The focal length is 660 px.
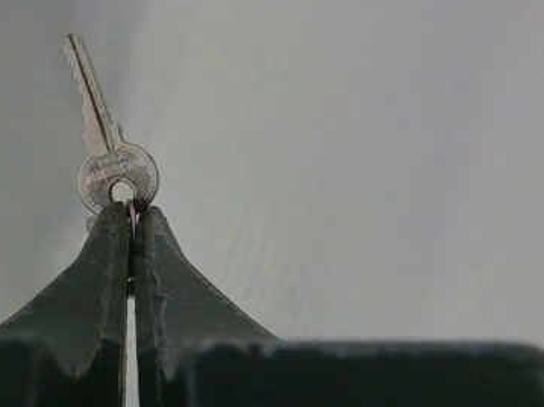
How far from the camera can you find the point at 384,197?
261 millimetres

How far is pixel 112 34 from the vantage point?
20.3 centimetres

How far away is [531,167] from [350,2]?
10.5 cm

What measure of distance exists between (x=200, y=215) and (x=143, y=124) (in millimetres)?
39

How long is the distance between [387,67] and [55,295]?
185 millimetres

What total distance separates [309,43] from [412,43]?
1.62 inches

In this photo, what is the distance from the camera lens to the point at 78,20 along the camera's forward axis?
0.648 feet

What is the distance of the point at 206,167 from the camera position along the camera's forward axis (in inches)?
8.99

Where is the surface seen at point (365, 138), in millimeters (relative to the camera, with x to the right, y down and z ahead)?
(33, -24, 251)

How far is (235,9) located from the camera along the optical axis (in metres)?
0.219

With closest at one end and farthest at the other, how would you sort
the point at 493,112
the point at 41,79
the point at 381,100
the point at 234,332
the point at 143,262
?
the point at 234,332
the point at 143,262
the point at 41,79
the point at 381,100
the point at 493,112

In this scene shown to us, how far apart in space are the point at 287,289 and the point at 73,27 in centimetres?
12.4

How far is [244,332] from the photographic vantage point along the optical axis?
8.2cm

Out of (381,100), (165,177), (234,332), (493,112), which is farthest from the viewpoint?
(493,112)

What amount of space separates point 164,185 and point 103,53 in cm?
5.0

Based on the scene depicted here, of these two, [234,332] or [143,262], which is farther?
[143,262]

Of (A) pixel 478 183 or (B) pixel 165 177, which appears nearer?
(B) pixel 165 177

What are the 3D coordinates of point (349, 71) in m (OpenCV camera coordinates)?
(0.027, -0.048, 0.242)

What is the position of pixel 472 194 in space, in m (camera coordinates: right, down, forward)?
(0.076, -0.004, 0.277)

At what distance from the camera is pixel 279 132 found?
9.31 inches

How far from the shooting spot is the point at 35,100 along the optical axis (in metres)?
0.198

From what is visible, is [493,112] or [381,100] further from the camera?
[493,112]

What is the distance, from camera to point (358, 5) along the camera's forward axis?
0.237 m
